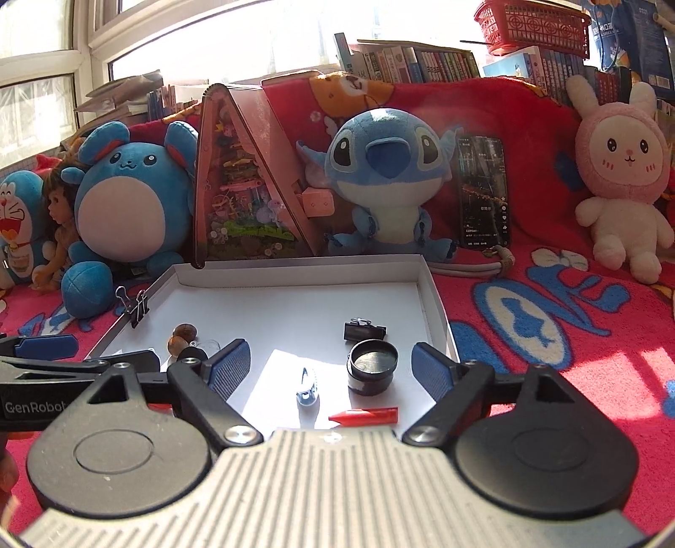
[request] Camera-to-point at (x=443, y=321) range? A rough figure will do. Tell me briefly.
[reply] Roughly 230 millimetres.
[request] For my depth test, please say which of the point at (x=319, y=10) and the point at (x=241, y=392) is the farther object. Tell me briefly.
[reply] The point at (x=319, y=10), by depth.
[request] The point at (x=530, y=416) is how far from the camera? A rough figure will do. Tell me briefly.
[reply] I'd say 55 millimetres.
